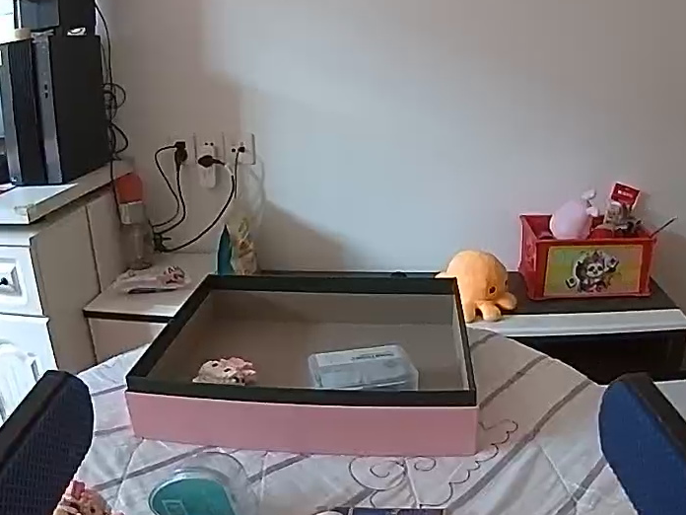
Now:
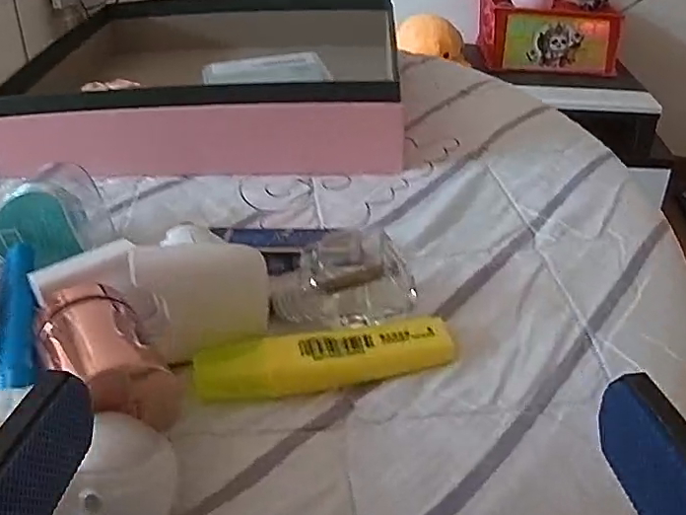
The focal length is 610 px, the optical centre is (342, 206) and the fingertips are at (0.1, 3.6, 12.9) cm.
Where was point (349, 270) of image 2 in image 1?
out of view
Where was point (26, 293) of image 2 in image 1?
out of view
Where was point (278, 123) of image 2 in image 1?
[380, 420]
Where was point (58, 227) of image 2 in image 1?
[221, 506]
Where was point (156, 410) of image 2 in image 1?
out of view
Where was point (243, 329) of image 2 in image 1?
out of view
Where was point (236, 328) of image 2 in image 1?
out of view
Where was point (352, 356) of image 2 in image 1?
out of view
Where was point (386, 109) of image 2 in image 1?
[465, 411]
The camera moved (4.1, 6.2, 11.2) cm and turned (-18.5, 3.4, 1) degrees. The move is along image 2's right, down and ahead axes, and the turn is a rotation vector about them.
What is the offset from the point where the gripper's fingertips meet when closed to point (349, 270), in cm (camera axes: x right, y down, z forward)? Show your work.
Same point in image 1: out of view, so can't triangulate
Depth by eye ≈ 25.4 cm
Right of the camera = (x − centre x) × depth / focal length = (349 − 342) × 25.4 / 610 = 0.3 cm
Down from the camera = (y − centre y) × depth / focal length = (270 − 206) × 25.4 / 610 = 2.7 cm
From the fingertips = (right, down, depth) − fingertips = (0.3, 2.7, 25.4) − (0.1, 3.6, 12.9) = (0.2, -0.9, 12.5) cm
Is that point where the fingertips would close? no
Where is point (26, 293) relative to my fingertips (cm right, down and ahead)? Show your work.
Same point in image 1: out of view, so can't triangulate
Depth by eye ≈ 23.8 cm
Right of the camera ≈ -13.8 cm
Down from the camera ≈ 3.8 cm
From the fingertips = (right, down, depth) − fingertips = (-13.8, 3.8, 23.8) − (0.1, 3.6, 12.9) = (-13.9, 0.2, 10.9) cm
Is that point where the fingertips would close? no
